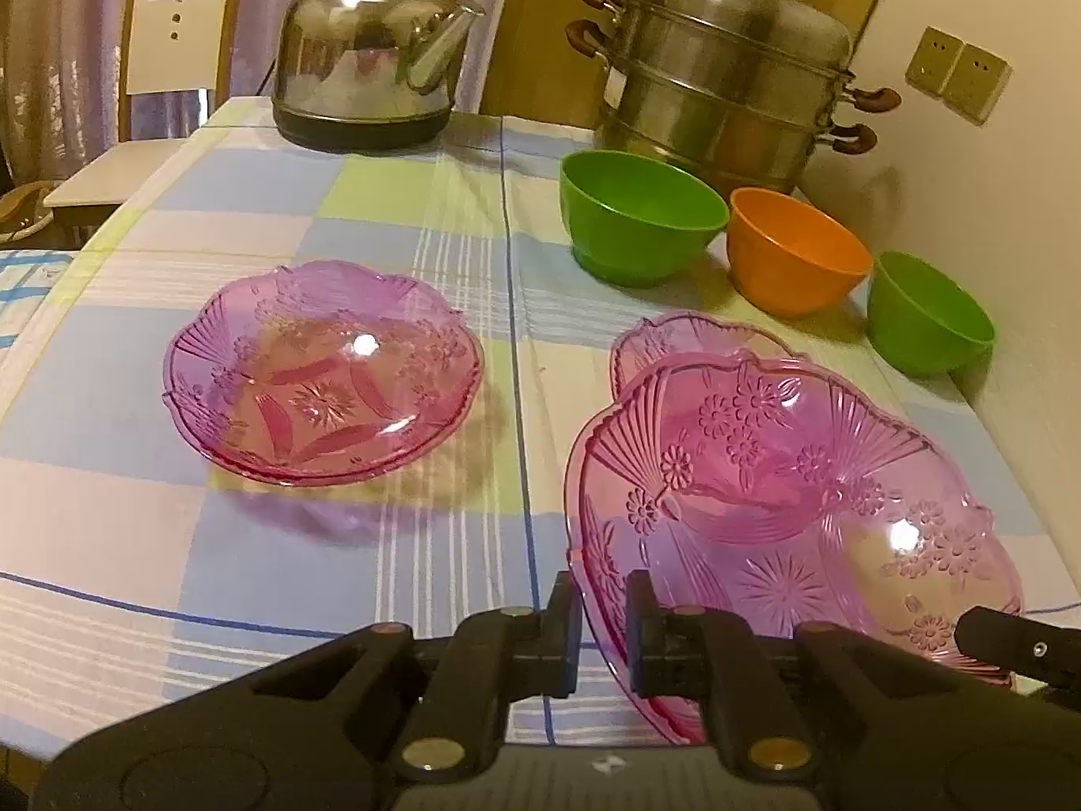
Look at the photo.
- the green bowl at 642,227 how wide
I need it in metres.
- 0.121 metres.
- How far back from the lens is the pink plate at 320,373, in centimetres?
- 32.9 centimetres.
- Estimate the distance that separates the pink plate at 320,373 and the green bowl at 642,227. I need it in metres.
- 0.247 metres.
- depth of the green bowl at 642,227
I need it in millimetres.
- 417 millimetres.
